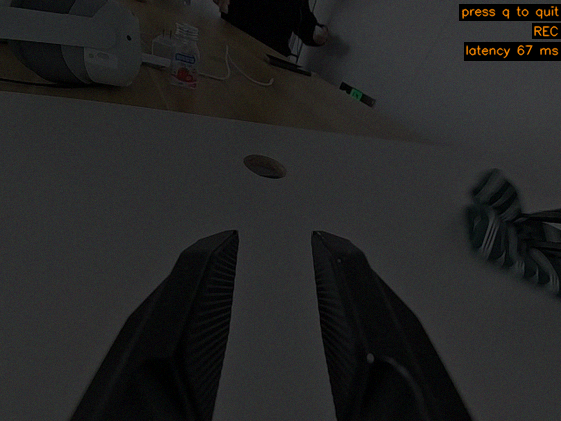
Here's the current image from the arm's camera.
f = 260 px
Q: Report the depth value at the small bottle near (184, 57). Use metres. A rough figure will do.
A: It's roughly 0.36 metres from the lens.
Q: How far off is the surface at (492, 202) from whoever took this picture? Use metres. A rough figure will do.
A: Looks like 0.34 metres.
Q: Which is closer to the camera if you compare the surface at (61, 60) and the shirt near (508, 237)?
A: The surface at (61, 60) is in front.
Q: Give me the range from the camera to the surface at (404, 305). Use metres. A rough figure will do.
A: About 0.06 metres from the camera.
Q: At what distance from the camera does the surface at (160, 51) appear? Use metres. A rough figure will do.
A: 0.37 metres.
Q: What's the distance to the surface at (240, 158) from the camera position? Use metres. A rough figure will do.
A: Roughly 0.28 metres.
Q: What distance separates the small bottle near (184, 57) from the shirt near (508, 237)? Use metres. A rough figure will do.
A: I get 0.46 metres.
